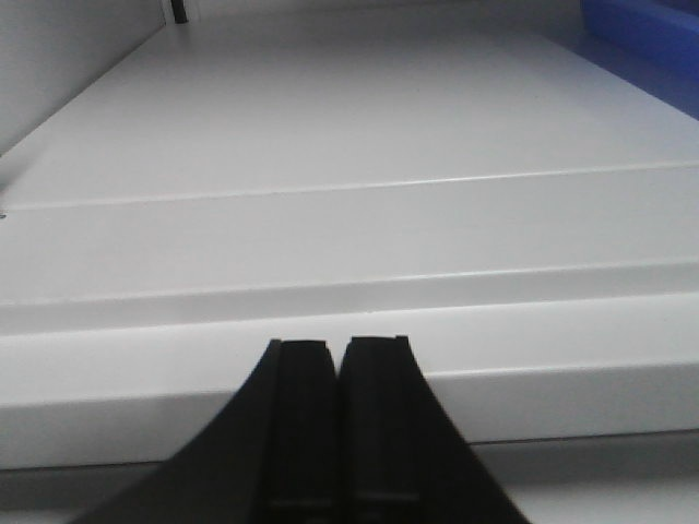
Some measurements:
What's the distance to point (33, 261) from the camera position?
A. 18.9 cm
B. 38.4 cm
A.
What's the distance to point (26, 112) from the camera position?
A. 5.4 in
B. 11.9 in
B.
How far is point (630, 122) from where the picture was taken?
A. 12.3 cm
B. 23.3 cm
B.
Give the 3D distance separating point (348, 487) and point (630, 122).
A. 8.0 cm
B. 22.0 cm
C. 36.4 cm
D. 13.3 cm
B.
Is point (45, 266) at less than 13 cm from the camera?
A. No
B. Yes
A.
